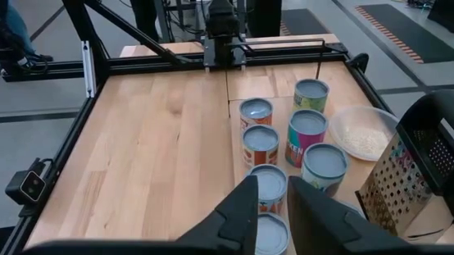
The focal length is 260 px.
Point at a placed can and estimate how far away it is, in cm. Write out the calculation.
Pixel: (260, 136)
Edges: (242, 146), (278, 144)
Size in pixels = √((278 - 242)² + (146 - 144)²) = 36 px
True size ≈ 6.0 cm
Depth = focal length × true size / size in pixels = 260 × 6.0 / 36 = 43.3 cm
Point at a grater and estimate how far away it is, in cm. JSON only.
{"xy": [428, 179], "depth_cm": 29.3}
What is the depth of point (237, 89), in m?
0.717
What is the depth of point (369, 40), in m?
2.936
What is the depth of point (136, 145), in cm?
57.3
